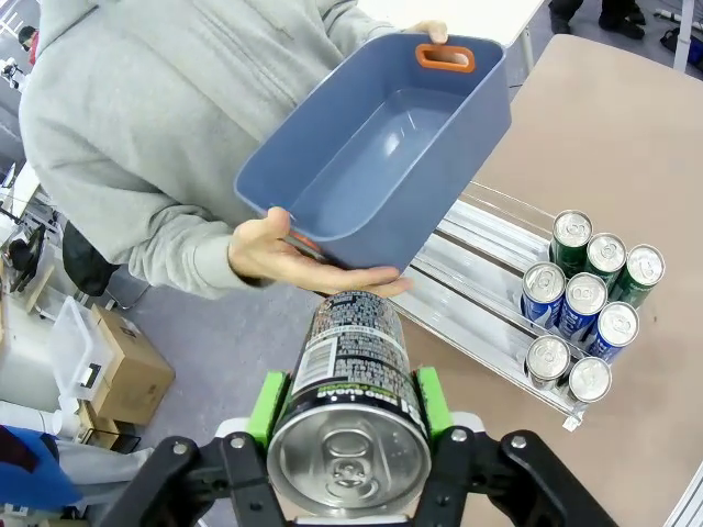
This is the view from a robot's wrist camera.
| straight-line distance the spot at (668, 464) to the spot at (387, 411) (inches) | 22.2 |
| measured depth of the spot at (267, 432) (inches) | 4.3 |
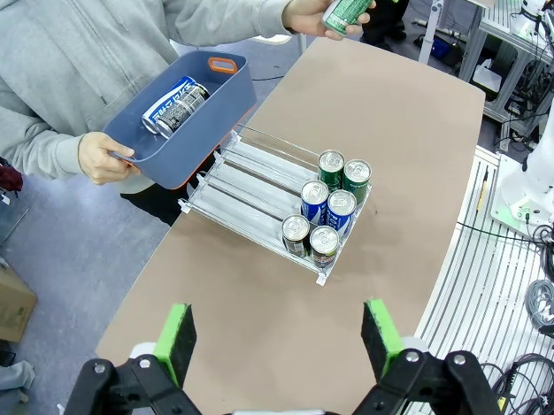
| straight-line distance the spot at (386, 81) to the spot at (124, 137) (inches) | 28.8 |
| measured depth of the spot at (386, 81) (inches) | 34.0 |
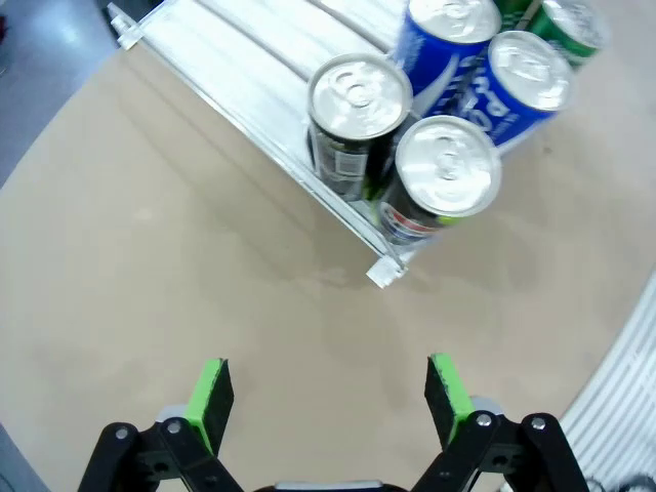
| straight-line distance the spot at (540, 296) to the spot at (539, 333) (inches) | 1.3 |
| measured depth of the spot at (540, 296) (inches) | 11.3 |
